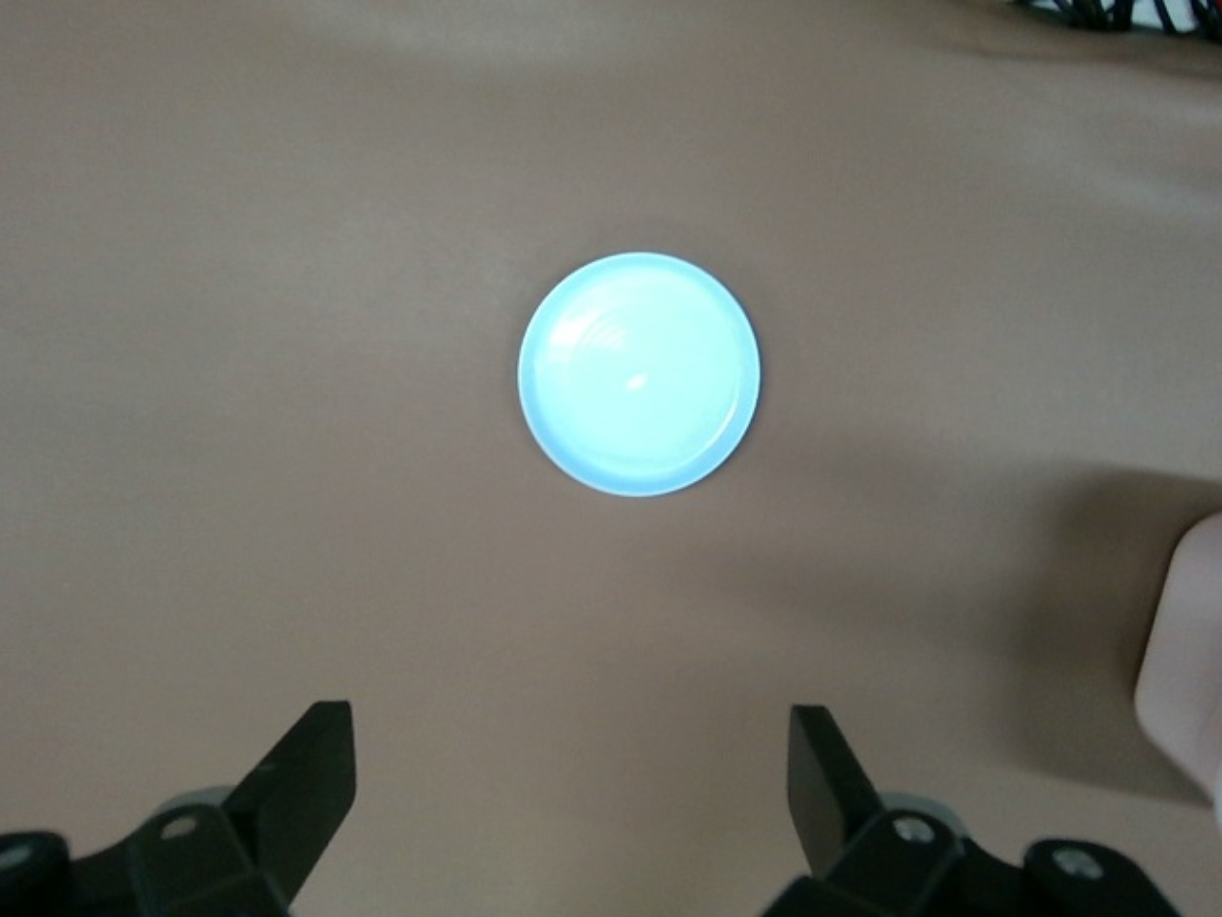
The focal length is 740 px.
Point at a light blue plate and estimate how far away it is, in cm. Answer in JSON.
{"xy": [638, 367], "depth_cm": 57.9}
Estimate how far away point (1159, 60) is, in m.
0.532
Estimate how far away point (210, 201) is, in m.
0.600
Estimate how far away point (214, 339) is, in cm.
61.4
